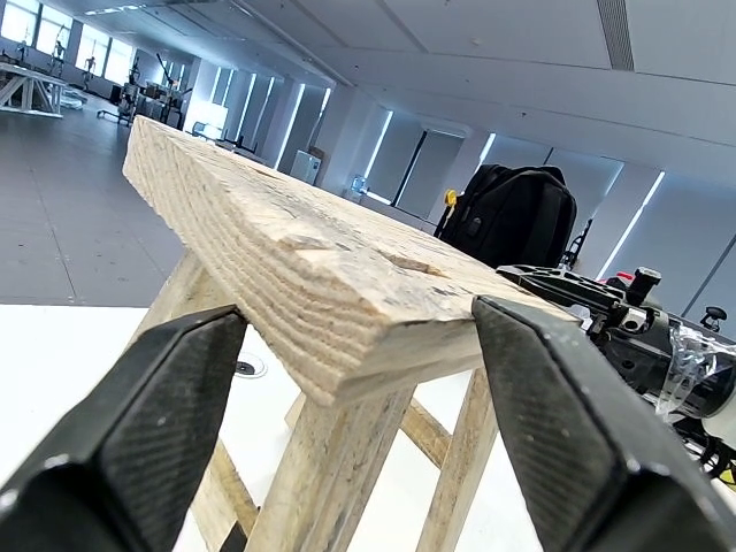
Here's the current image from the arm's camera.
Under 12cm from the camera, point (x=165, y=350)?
yes
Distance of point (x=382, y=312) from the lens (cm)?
6.4cm
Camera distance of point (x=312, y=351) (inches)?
2.7in
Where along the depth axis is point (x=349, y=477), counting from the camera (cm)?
11.0cm
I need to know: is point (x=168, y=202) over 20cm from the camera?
no
